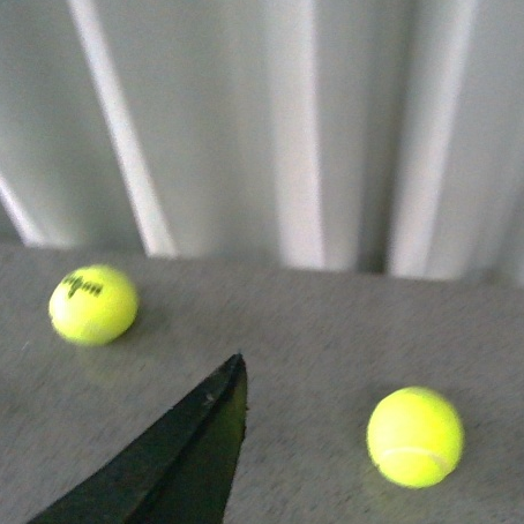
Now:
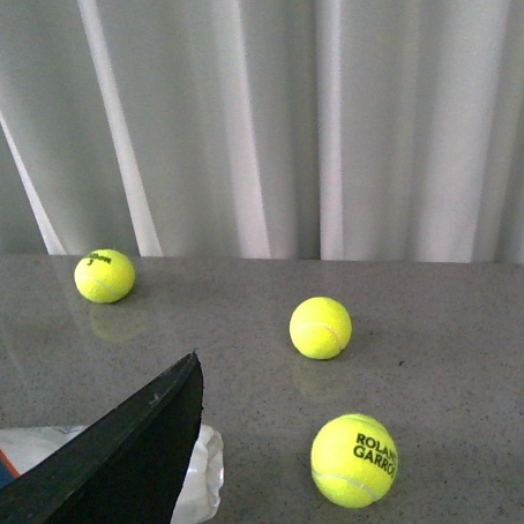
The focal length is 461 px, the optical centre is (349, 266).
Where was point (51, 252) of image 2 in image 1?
[27, 239]
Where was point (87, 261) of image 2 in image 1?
[67, 289]
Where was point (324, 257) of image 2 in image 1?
[397, 271]
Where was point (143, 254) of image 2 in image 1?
[150, 252]
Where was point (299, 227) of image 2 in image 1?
[364, 228]
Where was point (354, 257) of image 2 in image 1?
[439, 273]
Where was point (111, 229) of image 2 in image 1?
[107, 212]
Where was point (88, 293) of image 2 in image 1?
[70, 333]
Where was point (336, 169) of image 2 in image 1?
[436, 163]
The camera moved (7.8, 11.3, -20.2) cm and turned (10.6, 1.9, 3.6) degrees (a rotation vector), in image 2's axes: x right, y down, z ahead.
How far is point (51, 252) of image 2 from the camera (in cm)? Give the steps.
Same point in image 1: (27, 239)
Lens distortion: small
With the camera's turn undone = (27, 239) rotated by (-10.6, -1.9, -3.6) degrees = (2, 347)
Disparity in y = 347 - 252 = 95 px
Pixels from centre = 347 - 266 = 81 px
Depth = (focal length × move down - pixels from centre × move ahead) / disparity = (461 × 11.3 - 81 × (-20.2)) / 95 = (5209.3 - (-1636.2)) / 95 = 6845.5 / 95 = 72.1 cm
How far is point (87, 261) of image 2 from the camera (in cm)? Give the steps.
Same point in image 1: (67, 289)
Lens distortion: small
With the camera's turn undone = (67, 289) rotated by (-10.6, -1.9, -3.6) degrees = (41, 397)
Disparity in y = 397 - 261 = 136 px
Pixels from centre = 397 - 266 = 131 px
Depth = (focal length × move down - pixels from centre × move ahead) / disparity = (461 × 11.3 - 131 × (-20.2)) / 136 = (5209.3 - (-2646.2)) / 136 = 7855.5 / 136 = 57.8 cm
